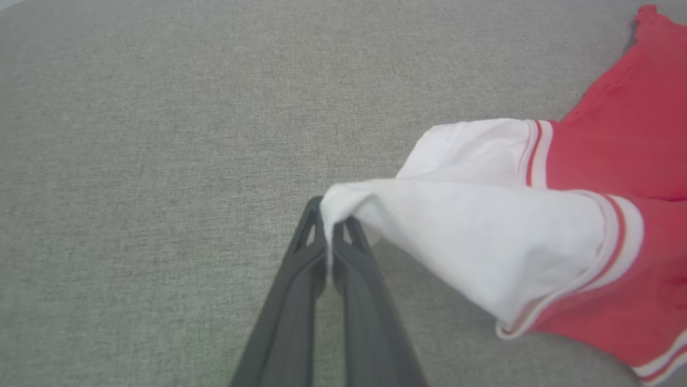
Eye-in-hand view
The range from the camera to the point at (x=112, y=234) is 147mm.
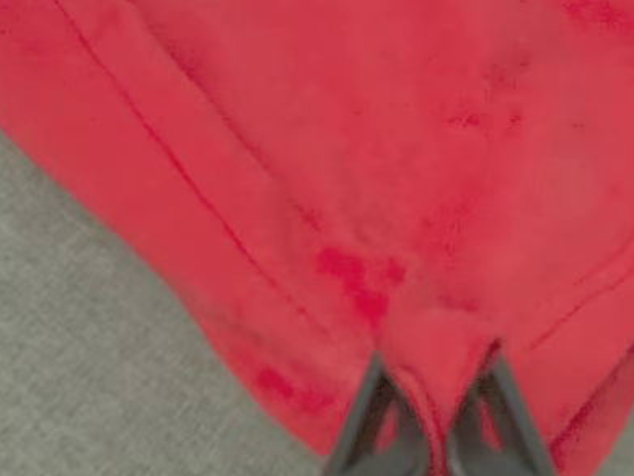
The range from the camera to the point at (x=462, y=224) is 173mm.
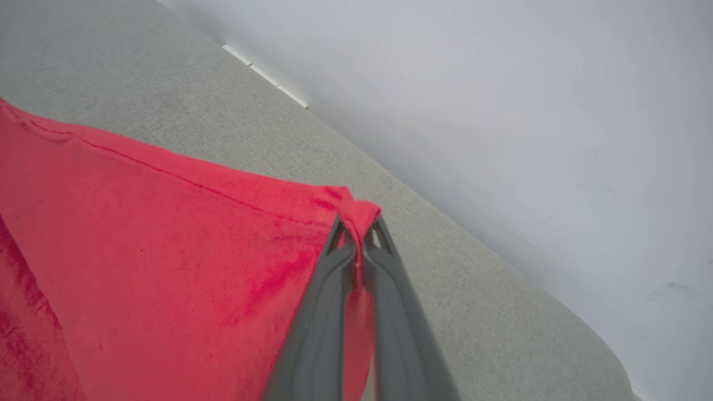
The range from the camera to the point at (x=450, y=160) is 478mm.
